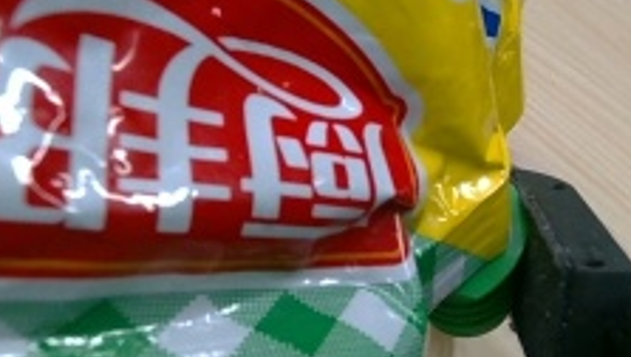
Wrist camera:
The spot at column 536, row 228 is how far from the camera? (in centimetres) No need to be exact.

9

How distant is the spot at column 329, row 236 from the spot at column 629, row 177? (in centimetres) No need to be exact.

26

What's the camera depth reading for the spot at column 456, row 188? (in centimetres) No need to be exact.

8

